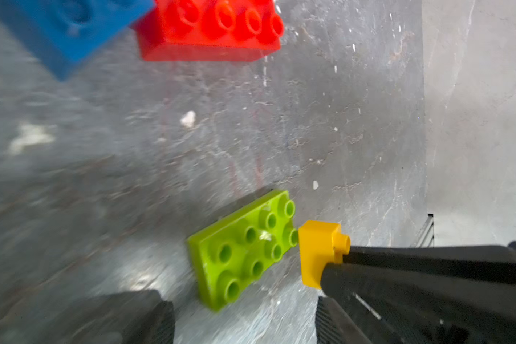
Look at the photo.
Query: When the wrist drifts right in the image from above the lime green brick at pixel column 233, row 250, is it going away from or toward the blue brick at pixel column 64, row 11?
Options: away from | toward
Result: away from
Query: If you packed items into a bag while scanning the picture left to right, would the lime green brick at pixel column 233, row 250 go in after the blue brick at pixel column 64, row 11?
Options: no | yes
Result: yes
